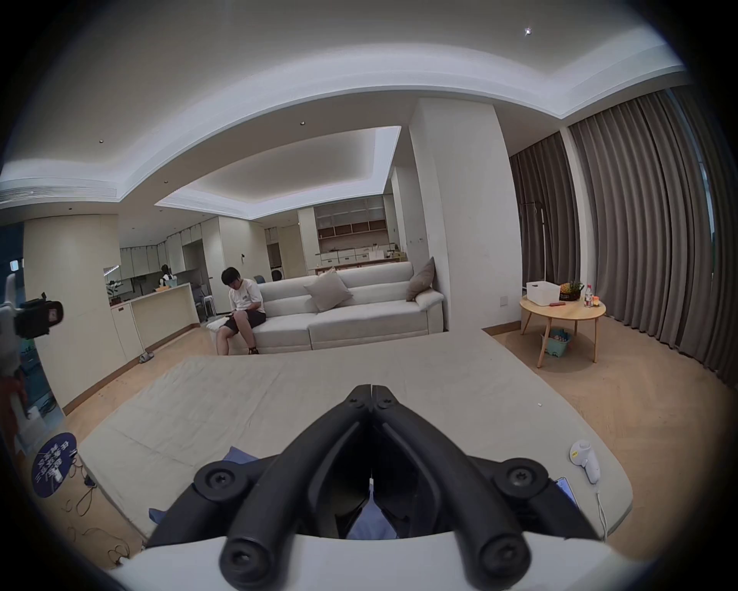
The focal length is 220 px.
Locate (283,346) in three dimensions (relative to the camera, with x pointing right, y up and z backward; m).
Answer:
(-0.891, -0.534, -2.154)

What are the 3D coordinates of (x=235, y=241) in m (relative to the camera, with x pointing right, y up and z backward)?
(-3.551, 1.455, -5.031)

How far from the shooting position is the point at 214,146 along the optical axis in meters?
1.567

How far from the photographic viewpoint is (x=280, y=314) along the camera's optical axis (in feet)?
8.597

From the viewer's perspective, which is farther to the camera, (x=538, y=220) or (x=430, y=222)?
(x=538, y=220)

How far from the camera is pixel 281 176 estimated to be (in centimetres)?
376.6

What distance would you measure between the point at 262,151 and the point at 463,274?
104.44 inches

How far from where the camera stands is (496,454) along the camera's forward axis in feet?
1.275

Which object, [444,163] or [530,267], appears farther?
[530,267]

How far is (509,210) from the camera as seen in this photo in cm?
168.3

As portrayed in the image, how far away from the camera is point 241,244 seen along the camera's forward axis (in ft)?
17.393

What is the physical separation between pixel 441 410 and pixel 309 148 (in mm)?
3617

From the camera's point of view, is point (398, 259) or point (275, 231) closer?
point (398, 259)

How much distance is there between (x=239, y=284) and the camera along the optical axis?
2387 mm

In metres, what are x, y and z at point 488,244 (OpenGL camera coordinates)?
(1.090, 0.467, -1.760)

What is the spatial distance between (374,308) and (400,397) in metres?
1.569

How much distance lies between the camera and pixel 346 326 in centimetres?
207.1

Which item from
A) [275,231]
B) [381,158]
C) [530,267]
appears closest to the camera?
[530,267]

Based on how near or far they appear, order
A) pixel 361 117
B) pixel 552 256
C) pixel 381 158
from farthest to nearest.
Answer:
pixel 381 158 > pixel 552 256 > pixel 361 117

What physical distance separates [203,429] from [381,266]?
93.62 inches

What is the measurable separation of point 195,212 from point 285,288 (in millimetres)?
3165

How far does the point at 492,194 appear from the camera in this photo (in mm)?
1658

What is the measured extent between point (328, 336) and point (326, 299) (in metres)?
0.518
